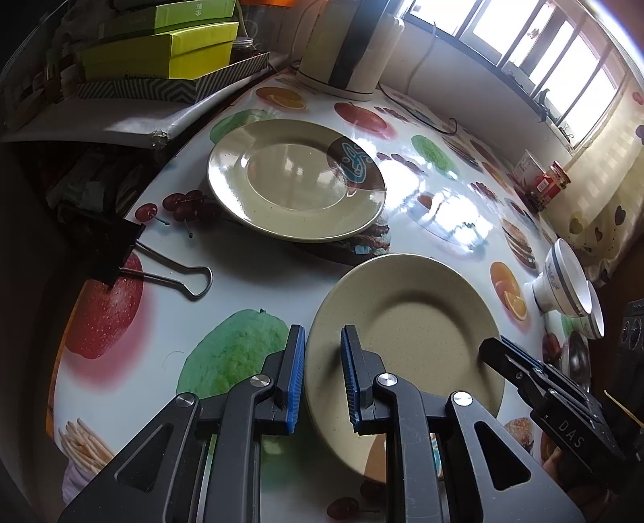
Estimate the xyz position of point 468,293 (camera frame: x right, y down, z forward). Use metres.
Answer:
(0.107, 0.017, 0.156)

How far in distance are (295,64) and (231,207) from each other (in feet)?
1.490

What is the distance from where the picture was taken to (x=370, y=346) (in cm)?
13.6

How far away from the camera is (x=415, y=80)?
18.06 inches

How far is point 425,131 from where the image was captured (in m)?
0.365

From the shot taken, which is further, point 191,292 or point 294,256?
point 294,256

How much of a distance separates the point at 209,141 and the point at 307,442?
256 millimetres

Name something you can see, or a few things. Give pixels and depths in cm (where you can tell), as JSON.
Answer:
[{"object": "patterned plate", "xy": [296, 181], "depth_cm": 19.0}, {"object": "white bowls", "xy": [568, 282]}]

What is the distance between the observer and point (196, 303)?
0.132 metres

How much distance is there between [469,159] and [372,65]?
0.254m

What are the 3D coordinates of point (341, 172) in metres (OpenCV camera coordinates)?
(0.019, -0.087, 0.208)

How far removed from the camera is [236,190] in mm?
163

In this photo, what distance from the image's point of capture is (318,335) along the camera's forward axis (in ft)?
0.387

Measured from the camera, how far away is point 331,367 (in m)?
0.116

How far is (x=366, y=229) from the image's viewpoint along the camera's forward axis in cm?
19.6

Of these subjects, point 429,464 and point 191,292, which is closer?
point 429,464

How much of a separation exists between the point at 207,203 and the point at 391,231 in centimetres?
15.1

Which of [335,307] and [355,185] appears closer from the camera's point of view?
[335,307]
